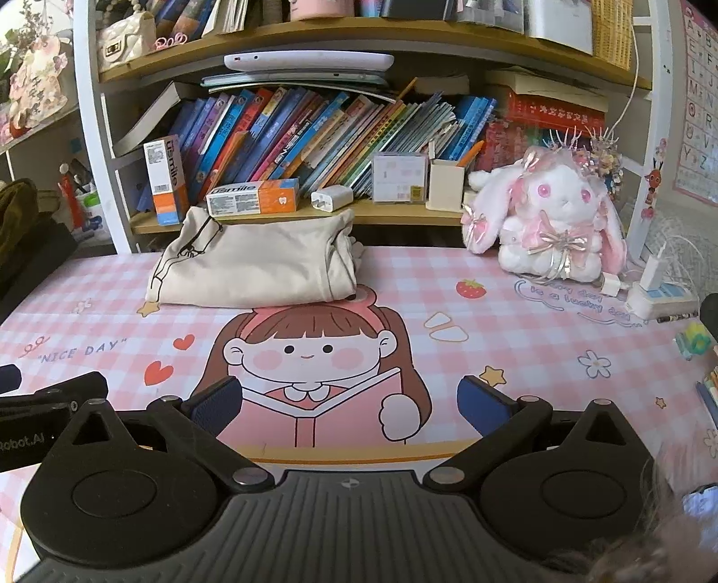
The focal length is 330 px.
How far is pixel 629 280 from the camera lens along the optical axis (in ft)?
1.168

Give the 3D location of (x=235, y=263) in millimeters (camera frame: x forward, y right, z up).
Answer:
(358, -126, 39)

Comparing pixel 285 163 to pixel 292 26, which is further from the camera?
pixel 285 163

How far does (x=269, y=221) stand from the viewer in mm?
487

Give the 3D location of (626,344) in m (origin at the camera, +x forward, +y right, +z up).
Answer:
(0.286, 0.322, -0.053)

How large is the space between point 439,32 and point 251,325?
17.01 inches

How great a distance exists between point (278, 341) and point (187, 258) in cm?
16.9

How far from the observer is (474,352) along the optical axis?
0.299 meters

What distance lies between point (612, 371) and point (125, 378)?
0.495 metres

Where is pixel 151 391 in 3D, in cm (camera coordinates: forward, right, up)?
(26.4, -18.3, -8.7)

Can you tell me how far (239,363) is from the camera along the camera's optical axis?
0.974ft

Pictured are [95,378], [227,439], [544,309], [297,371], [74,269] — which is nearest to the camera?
[95,378]

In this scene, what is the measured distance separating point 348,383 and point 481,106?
1.492 feet

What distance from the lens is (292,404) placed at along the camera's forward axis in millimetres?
259

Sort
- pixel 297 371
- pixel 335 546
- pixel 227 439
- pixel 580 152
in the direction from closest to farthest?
pixel 335 546
pixel 227 439
pixel 297 371
pixel 580 152

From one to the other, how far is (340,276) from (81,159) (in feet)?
2.640

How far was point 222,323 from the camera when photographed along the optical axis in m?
0.344

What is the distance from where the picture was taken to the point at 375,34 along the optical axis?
356 mm

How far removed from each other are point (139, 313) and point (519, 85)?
2.069ft

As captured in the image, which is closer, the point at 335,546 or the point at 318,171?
the point at 335,546

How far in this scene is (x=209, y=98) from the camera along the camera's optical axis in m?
0.440

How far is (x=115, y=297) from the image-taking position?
1.284ft

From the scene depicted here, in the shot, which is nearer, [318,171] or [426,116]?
[426,116]
